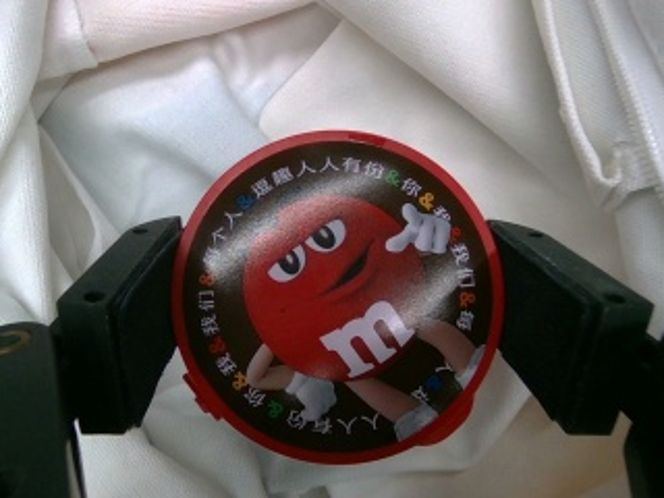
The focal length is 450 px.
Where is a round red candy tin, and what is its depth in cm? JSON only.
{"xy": [337, 295], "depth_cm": 7.6}
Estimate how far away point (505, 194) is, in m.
0.17
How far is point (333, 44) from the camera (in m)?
0.18
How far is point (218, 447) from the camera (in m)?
0.13
